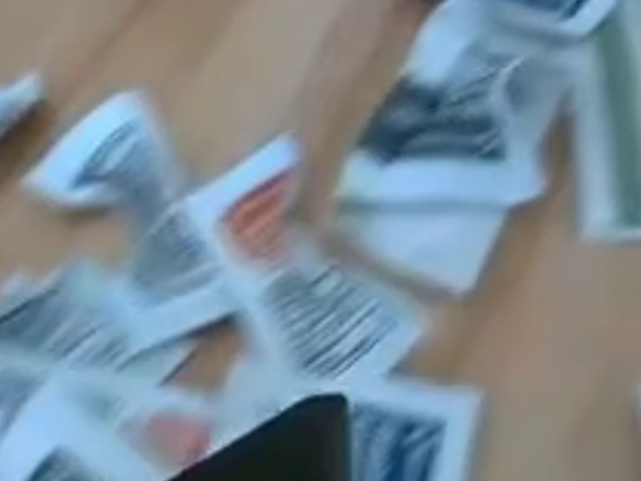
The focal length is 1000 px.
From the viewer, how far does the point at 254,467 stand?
8.5cm

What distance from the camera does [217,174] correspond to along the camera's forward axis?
23.0cm

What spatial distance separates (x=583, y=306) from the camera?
0.198 metres

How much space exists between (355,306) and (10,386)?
68 mm

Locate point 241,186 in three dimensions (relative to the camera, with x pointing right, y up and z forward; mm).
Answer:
(-16, 12, 223)

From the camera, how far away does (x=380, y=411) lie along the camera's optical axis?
7.51 inches

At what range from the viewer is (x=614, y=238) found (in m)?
0.204

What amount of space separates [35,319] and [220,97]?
0.068 metres

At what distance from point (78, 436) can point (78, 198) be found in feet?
0.193

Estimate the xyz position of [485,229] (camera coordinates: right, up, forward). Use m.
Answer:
(0.035, 0.002, 0.207)

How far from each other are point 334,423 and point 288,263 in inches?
4.48

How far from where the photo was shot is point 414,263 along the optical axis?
0.676ft

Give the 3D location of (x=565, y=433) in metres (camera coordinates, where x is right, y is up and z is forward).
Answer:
(0.047, -0.037, 0.184)

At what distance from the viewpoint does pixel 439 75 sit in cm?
22.2

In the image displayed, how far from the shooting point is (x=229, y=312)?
20.8 centimetres

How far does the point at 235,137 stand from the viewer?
236 millimetres
